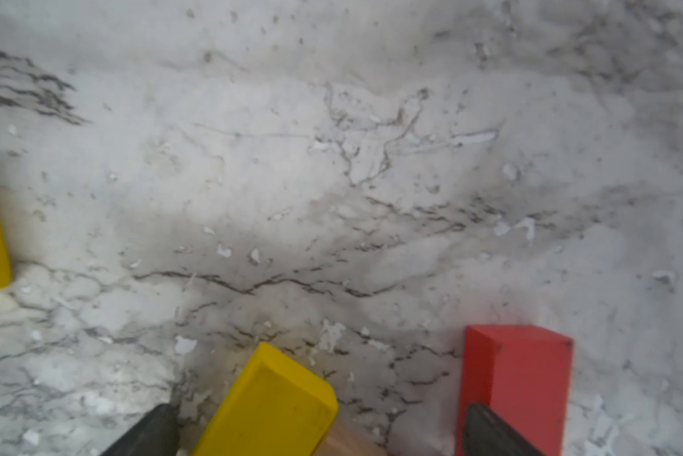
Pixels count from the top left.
lens-to-yellow block seen at (x=268, y=426) distance: 8.7 cm
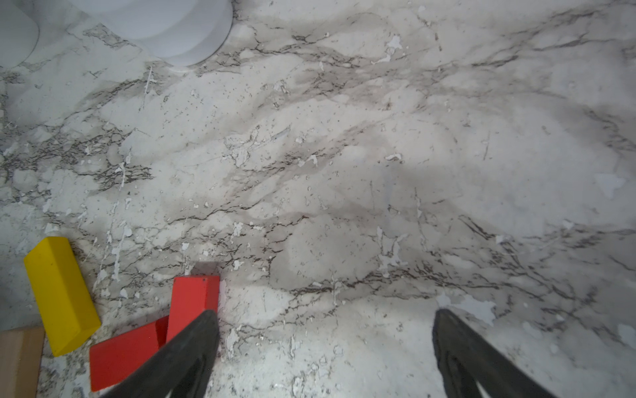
lens-to-yellow bar seen at (x=63, y=297) distance: 17.9 cm
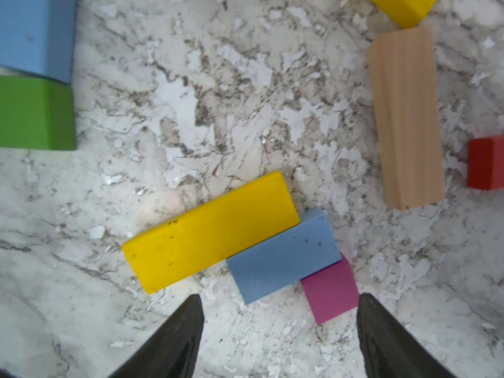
lens-to-short blue block seen at (x=293, y=255) distance: 11.9 cm
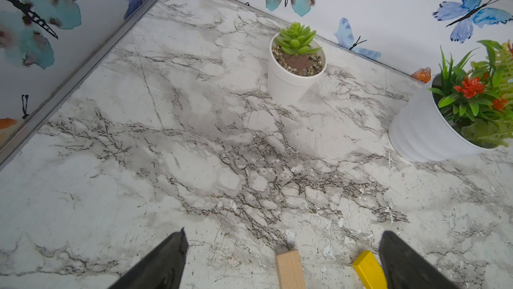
lens-to-yellow bar seen at (x=367, y=266) distance: 26.9 cm
